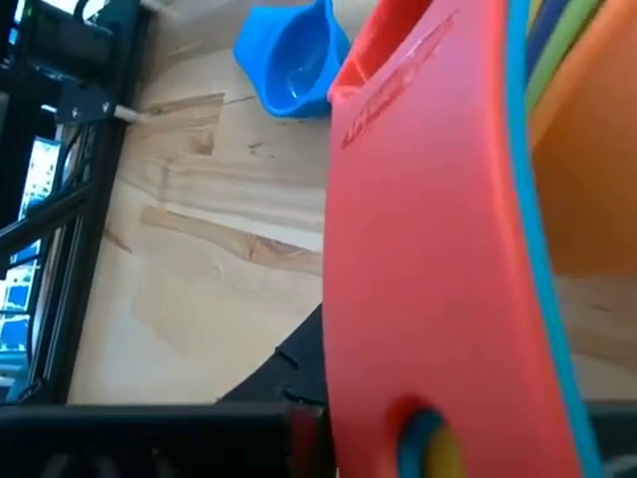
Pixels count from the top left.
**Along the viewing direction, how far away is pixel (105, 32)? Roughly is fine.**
About 0.41 meters.

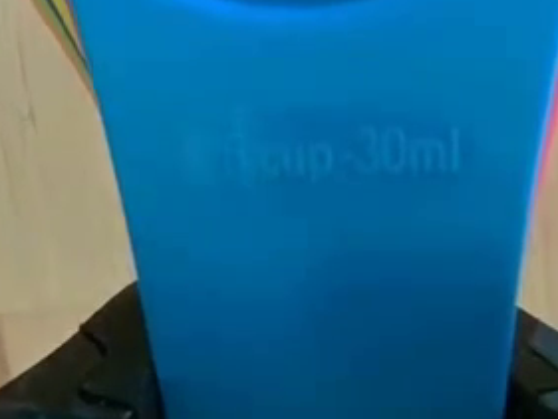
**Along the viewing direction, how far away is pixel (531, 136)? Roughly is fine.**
About 0.06 meters.

